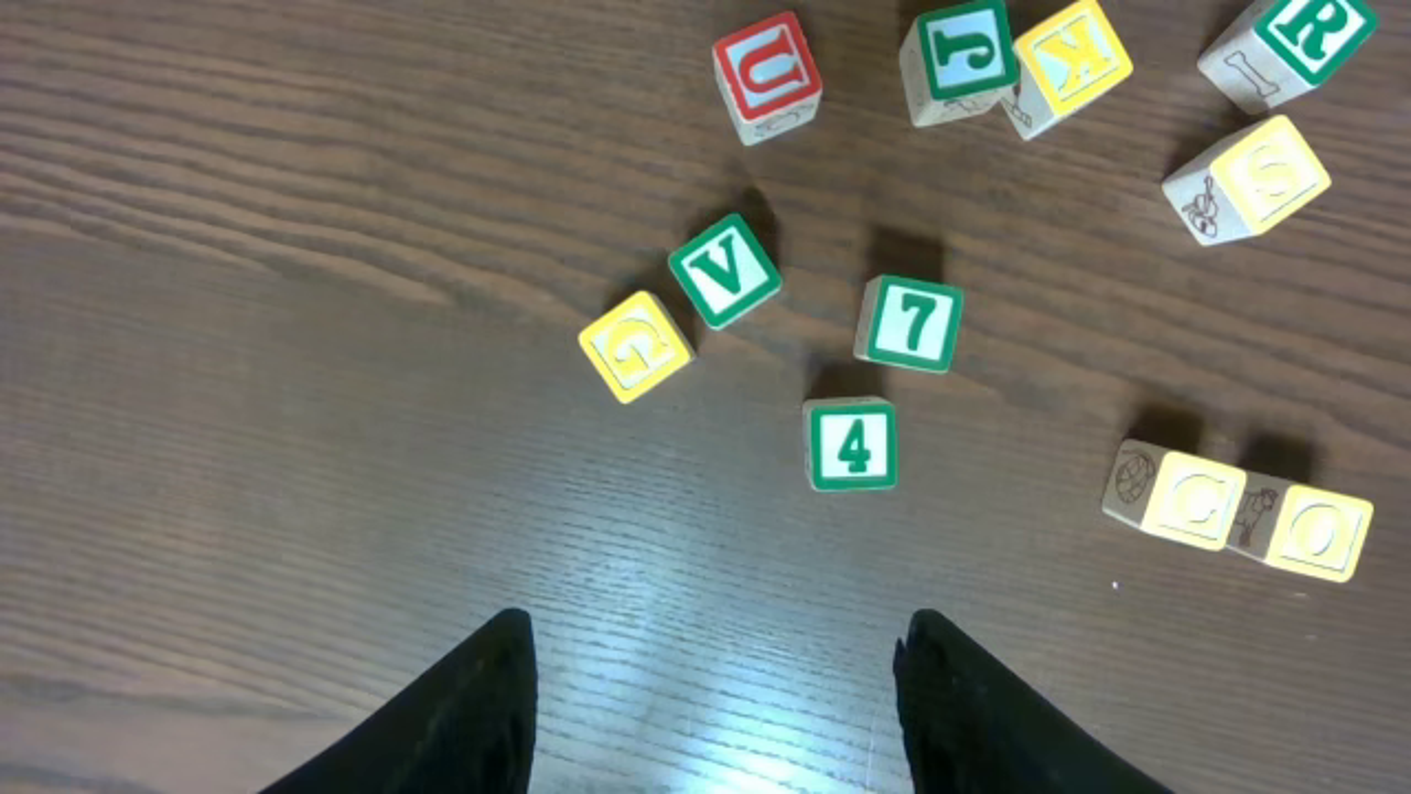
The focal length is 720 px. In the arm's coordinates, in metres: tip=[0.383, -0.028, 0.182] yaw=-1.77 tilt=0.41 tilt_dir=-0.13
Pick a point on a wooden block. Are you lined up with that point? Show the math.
Wooden block: pixel (766, 73)
Spot straight below the gripper: (722, 459)
Gap right in the image ≈ 0.013 m
Gap up in the image ≈ 0.138 m
Image right, in the arm's axes = (cos(yaw), sin(yaw)) = (cos(-1.77), sin(-1.77)) = (-0.198, -0.980)
Image up, in the arm's axes = (-sin(yaw), cos(yaw)) = (0.980, -0.198)
Move = gap right * image right + gap up * image up = 0.013 * (-0.198, -0.980) + 0.138 * (0.980, -0.198) = (0.133, -0.040) m
Target = tip + move = (0.383, -0.028) + (0.133, -0.040) = (0.516, -0.068) m
Length of the move = sqrt(0.133^2 + (-0.040)^2) = 0.139 m
Lined up (within 0.02 m)? 0.139 >= 0.02, so no
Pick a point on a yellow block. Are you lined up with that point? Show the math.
Yellow block: pixel (1271, 175)
Spot straight below the gripper: (722, 459)
Gap right in the image ≈ 0.183 m
Gap up in the image ≈ 0.104 m
Image right, in the arm's axes = (cos(yaw), sin(yaw)) = (cos(-1.77), sin(-1.77)) = (-0.198, -0.980)
Image up, in the arm's axes = (-sin(yaw), cos(yaw)) = (0.980, -0.198)
Move = gap right * image right + gap up * image up = 0.183 * (-0.198, -0.980) + 0.104 * (0.980, -0.198) = (0.066, -0.200) m
Target = tip + move = (0.383, -0.028) + (0.066, -0.200) = (0.449, -0.228) m
Length of the move = sqrt(0.066^2 + (-0.200)^2) = 0.211 m
Lined up (within 0.02 m)? 0.211 >= 0.02, so no
